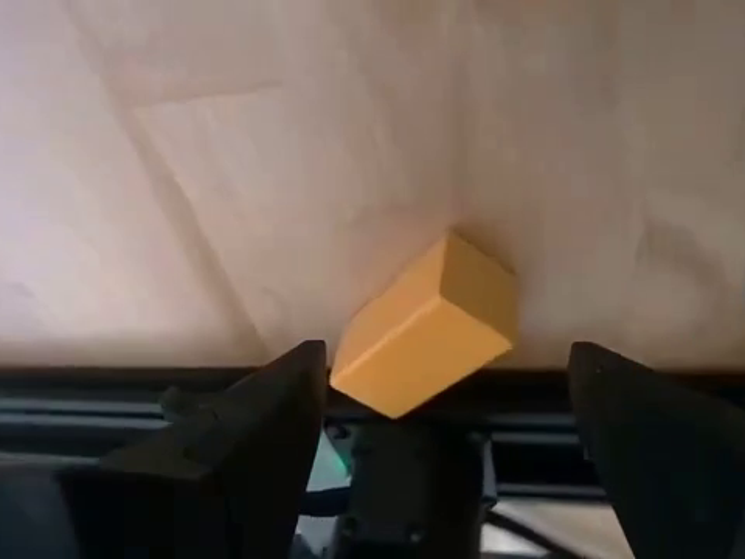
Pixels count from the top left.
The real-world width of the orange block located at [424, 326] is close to 38 millimeters.
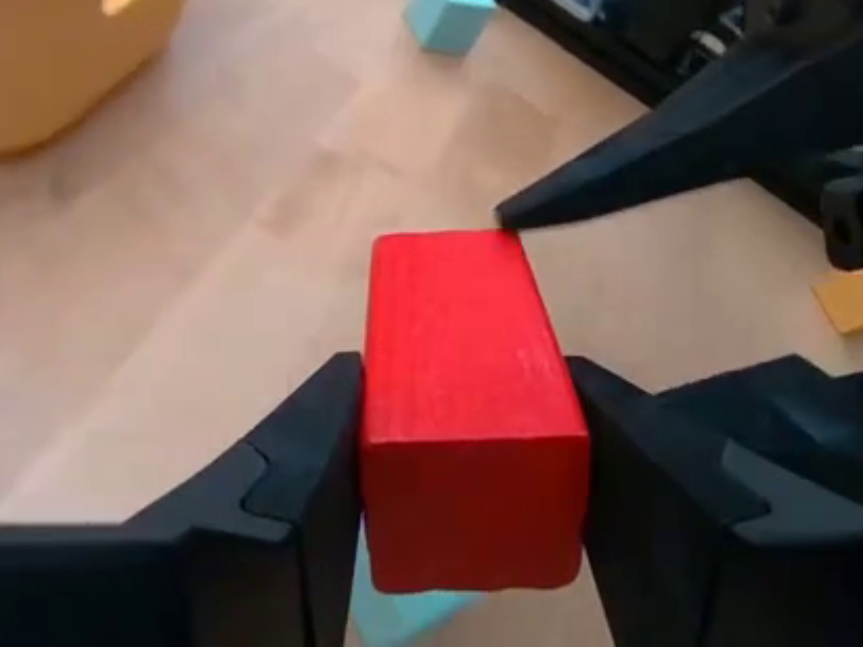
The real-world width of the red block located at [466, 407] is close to 29 millimeters.
